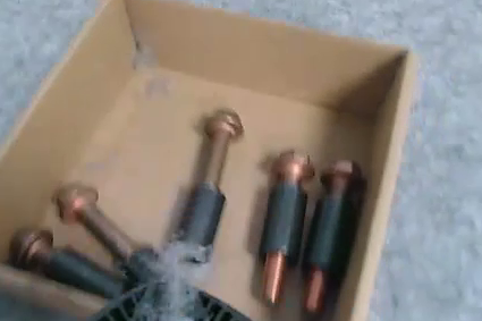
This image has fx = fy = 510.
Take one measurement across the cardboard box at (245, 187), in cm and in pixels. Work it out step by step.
Physical span ≈ 15.3 cm
Edges: (11, 133), (387, 221)
Apparent span = √((387 − 11)² + (221 − 133)²) = 386 px
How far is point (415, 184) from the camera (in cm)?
25.3
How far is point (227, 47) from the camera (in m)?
0.265
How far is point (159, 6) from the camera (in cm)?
25.8
